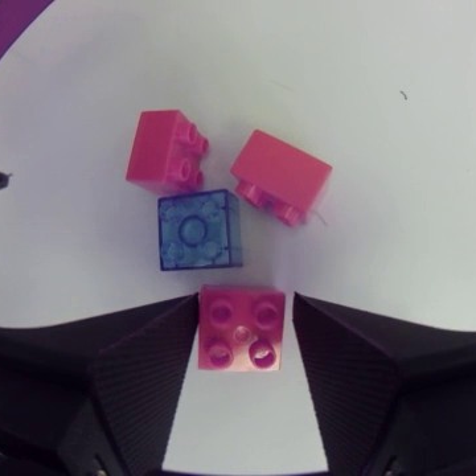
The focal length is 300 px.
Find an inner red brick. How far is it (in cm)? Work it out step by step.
Pixel: (282, 175)
Opposite edges: (237, 157), (316, 198)
Size in the image = √((316 - 237)² + (198 - 157)²) = 89 px
True size ≈ 3.1 cm
Distance = focal length · true size / size in the image = 300 · 3.1 / 89 = 10.4 cm
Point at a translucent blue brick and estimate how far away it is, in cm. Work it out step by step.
Pixel: (196, 228)
Opposite edges: (197, 193), (201, 268)
Size in the image = √((201 - 197)² + (268 - 193)²) = 75 px
True size ≈ 3.0 cm
Distance = focal length · true size / size in the image = 300 · 3.0 / 75 = 12.0 cm
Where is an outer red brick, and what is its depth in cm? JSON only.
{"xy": [164, 150], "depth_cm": 11.2}
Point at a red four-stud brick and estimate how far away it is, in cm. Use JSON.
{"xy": [241, 329], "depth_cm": 12.9}
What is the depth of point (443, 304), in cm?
11.2
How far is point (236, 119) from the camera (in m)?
0.142
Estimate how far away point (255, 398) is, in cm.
12.3
